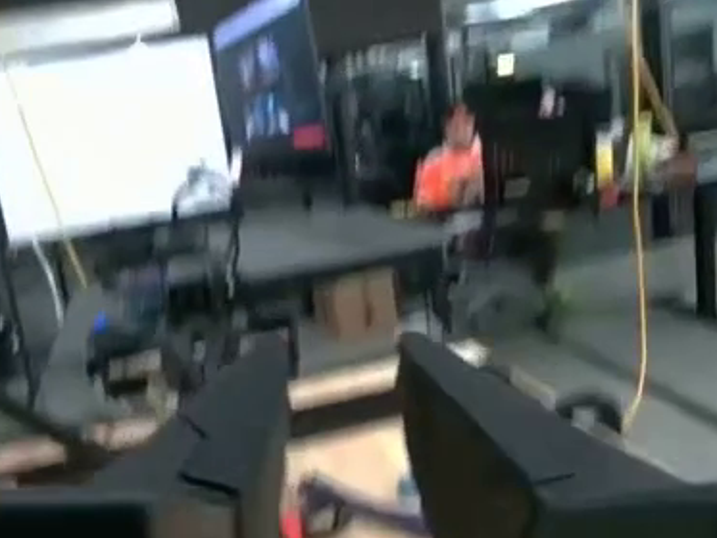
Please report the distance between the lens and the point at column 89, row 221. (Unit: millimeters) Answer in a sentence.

The point at column 89, row 221 sits 2945 mm from the camera.

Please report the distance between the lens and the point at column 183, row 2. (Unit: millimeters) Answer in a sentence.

The point at column 183, row 2 sits 3106 mm from the camera.

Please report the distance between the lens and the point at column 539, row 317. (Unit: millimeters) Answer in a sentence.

The point at column 539, row 317 sits 3444 mm from the camera.

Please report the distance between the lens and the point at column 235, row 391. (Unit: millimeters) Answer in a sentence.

The point at column 235, row 391 sits 80 mm from the camera.

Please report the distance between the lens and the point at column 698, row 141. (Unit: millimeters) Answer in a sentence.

The point at column 698, row 141 sits 2691 mm from the camera.

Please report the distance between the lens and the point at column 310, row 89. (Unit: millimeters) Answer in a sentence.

The point at column 310, row 89 sits 1141 mm from the camera.

